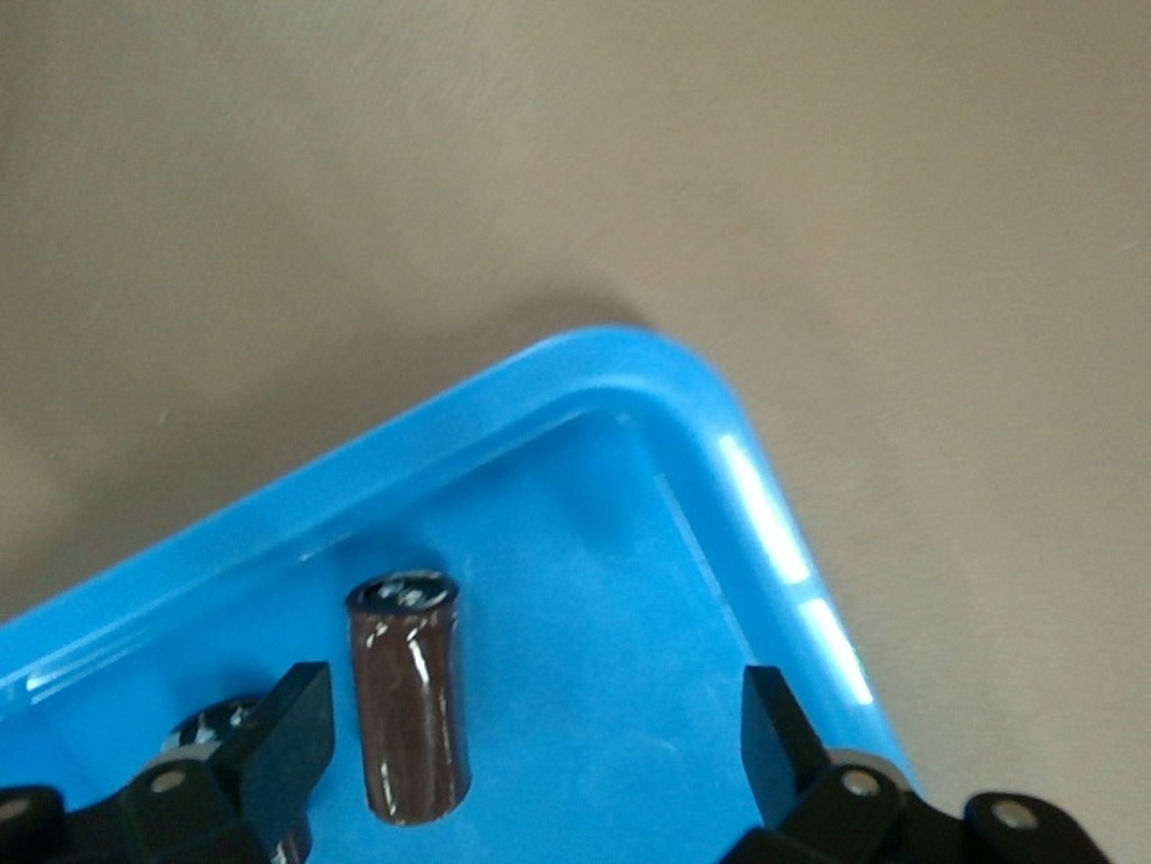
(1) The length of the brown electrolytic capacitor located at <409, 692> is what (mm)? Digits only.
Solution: 63
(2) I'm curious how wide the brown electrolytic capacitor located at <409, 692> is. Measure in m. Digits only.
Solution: 0.025
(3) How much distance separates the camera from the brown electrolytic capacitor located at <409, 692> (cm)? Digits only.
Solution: 16.7
